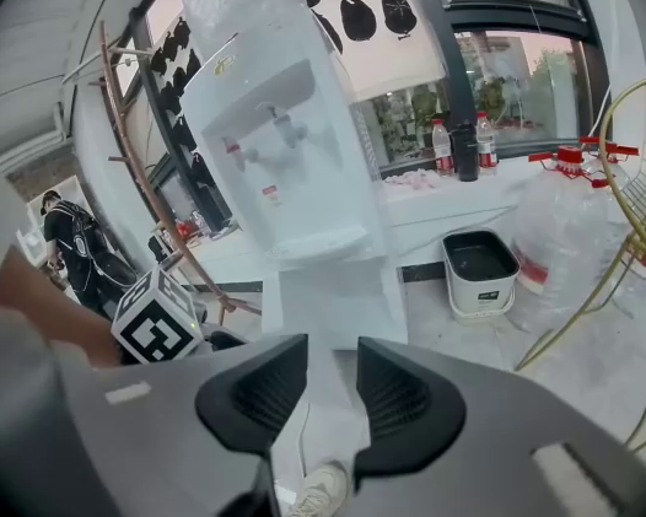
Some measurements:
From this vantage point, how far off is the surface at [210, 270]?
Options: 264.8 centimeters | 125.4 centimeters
125.4 centimeters
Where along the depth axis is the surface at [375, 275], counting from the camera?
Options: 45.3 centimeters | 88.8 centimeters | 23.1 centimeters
45.3 centimeters
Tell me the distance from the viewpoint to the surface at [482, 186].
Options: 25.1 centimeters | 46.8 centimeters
46.8 centimeters
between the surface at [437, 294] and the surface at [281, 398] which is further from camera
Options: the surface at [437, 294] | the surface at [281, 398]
the surface at [437, 294]
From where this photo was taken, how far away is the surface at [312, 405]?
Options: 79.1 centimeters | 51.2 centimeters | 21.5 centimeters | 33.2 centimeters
51.2 centimeters
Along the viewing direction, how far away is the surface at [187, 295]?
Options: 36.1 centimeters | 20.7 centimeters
20.7 centimeters
